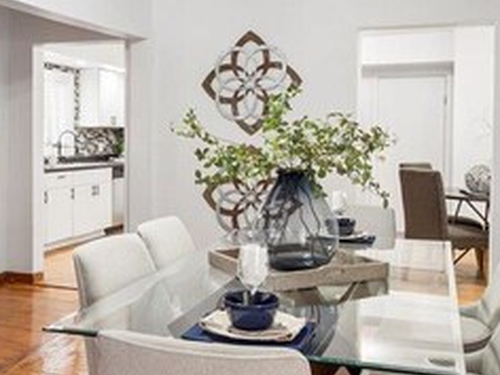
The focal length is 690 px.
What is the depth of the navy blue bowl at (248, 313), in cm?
178.4
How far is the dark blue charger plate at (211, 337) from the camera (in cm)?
175.9
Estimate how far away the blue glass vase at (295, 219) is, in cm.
248.2
